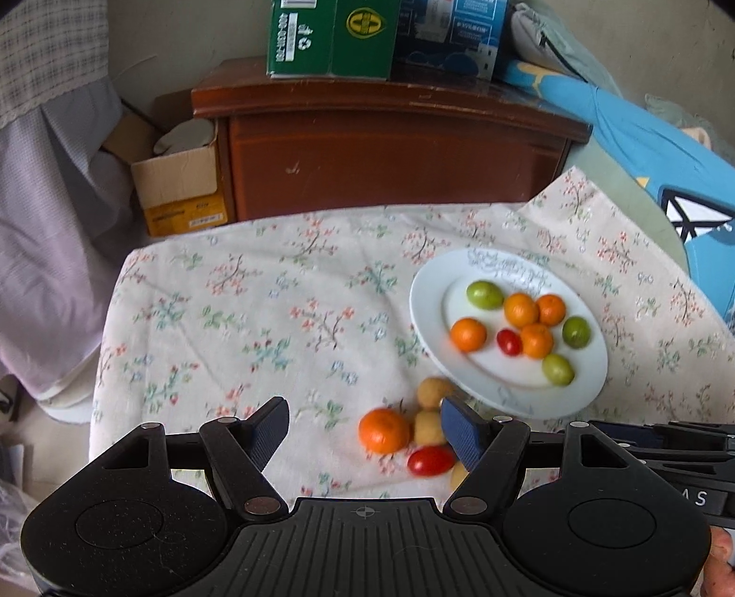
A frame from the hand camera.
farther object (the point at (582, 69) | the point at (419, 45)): The point at (419, 45).
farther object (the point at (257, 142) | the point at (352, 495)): The point at (257, 142).
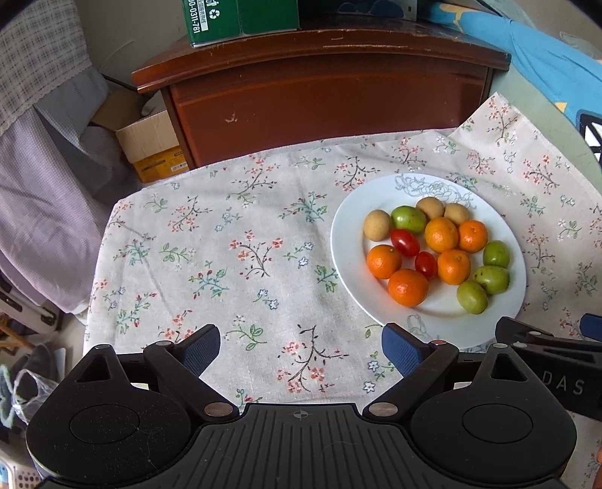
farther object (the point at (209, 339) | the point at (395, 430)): The point at (209, 339).
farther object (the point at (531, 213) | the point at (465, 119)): The point at (465, 119).
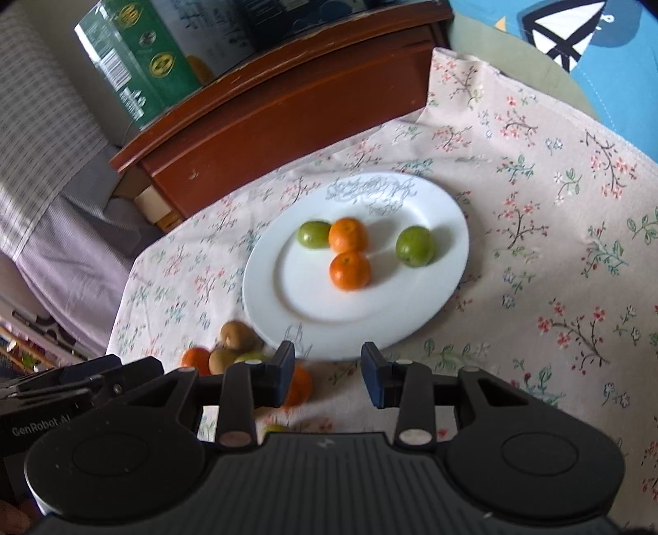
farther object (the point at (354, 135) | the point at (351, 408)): The point at (354, 135).
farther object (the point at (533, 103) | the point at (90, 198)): The point at (90, 198).
